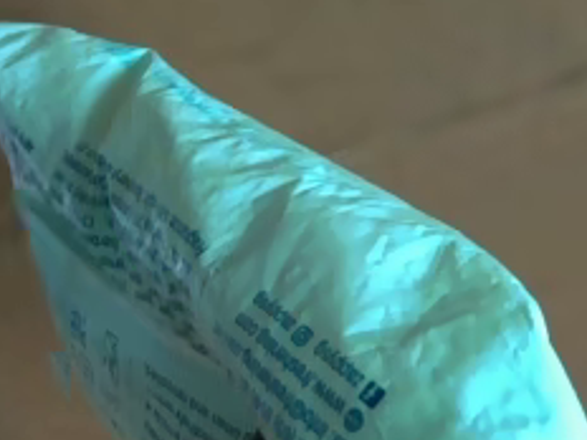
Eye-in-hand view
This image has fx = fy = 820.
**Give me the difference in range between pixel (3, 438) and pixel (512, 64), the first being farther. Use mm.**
Just about 107 millimeters.

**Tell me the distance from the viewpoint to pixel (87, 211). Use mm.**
Pixel (87, 211) sits about 108 millimeters away.

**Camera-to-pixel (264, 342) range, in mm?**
Close to 82 millimeters.

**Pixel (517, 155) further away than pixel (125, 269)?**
Yes

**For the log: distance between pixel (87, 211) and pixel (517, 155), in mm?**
The distance is about 106 millimeters.

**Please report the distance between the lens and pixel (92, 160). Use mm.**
Close to 105 millimeters.

